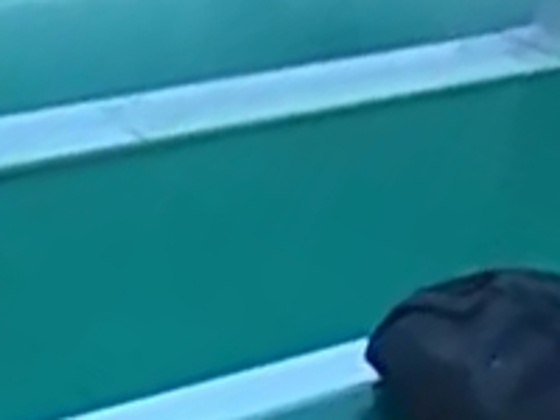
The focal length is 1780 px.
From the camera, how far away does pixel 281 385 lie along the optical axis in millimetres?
867

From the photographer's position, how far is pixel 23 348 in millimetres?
1181

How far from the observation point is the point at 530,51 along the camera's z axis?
1430mm

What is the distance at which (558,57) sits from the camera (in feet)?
4.680

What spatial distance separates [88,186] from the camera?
1.169m

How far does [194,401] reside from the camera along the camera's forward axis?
2.807ft

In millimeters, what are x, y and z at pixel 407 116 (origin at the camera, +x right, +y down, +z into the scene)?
(96, -71, 1353)

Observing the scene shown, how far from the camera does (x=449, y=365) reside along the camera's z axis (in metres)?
0.807

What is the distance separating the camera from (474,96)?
140.3 centimetres

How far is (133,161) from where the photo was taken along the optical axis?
1.182 metres
